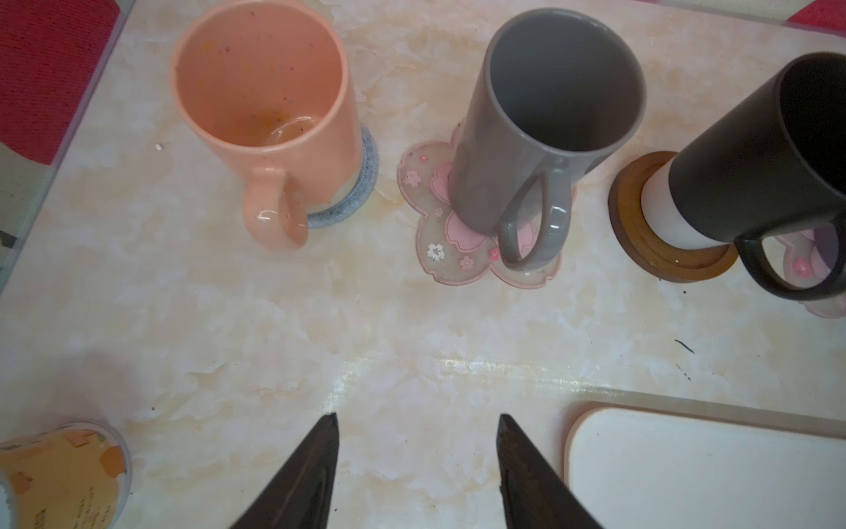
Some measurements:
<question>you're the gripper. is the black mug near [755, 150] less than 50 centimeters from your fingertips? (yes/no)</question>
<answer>yes</answer>
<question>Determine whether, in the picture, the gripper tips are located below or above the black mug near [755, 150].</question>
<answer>below</answer>
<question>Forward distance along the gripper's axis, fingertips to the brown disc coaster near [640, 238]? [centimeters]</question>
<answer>16 centimeters</answer>
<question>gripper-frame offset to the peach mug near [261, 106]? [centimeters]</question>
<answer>11 centimeters to the left, 8 centimeters up, 17 centimeters forward</answer>
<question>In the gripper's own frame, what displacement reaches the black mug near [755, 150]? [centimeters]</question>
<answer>19 centimeters to the right, 6 centimeters up, 11 centimeters forward</answer>
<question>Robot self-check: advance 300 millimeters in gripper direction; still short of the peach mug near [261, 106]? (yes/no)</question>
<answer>no</answer>
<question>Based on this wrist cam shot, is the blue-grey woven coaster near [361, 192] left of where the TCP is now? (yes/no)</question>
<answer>yes</answer>
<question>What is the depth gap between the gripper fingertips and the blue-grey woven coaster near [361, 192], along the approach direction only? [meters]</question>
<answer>0.18 meters</answer>
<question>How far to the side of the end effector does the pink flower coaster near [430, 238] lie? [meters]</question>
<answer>0.01 meters to the right</answer>
